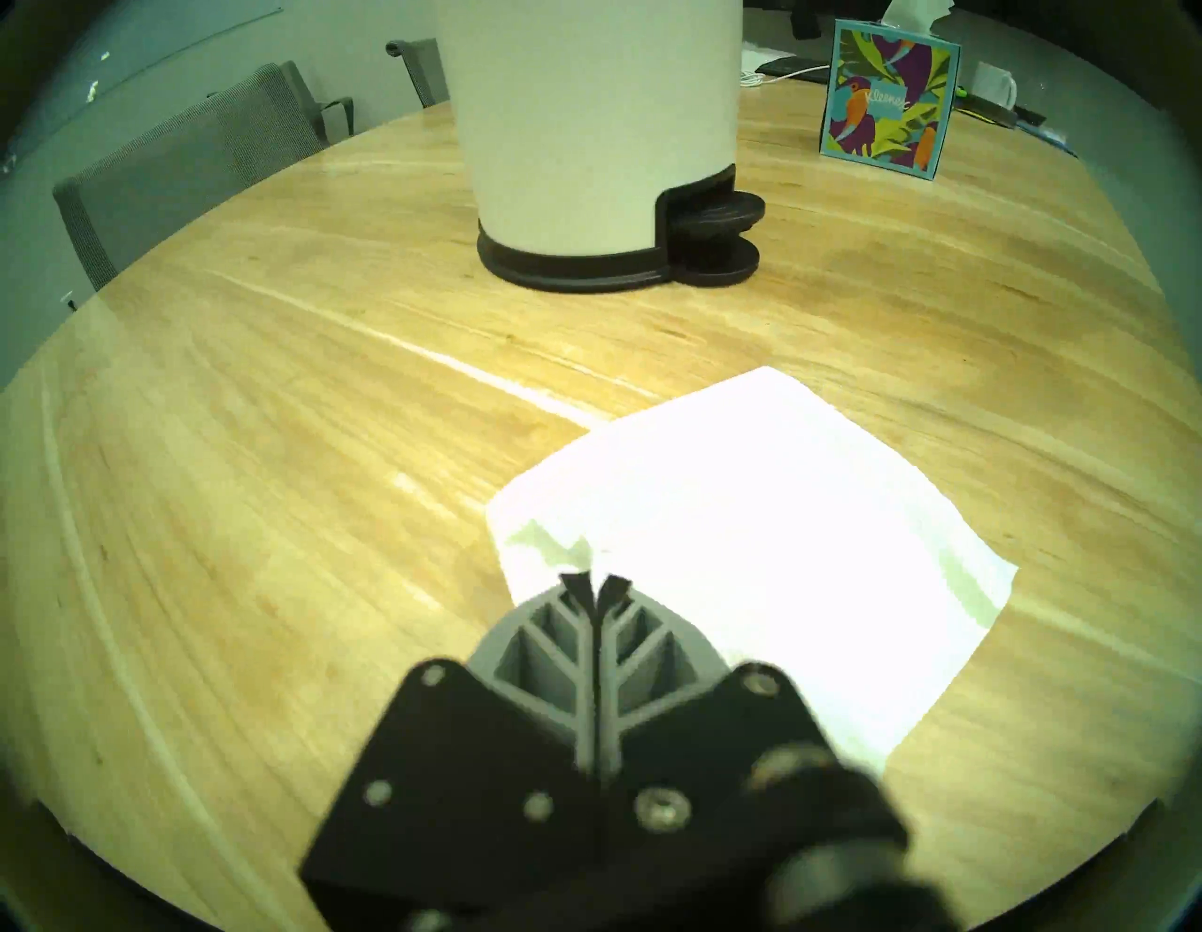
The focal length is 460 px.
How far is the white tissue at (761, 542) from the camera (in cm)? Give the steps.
Actual span ≈ 15.4 cm
Opposite edges: (564, 448), (976, 645)
Span in the image = √((976 − 564)² + (645 − 448)²) = 457 px
Depth = focal length × actual span / span in the image = 460 × 15.4 / 457 = 15.5 cm
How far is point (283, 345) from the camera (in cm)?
26.0
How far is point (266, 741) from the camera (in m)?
0.12
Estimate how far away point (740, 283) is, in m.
0.26
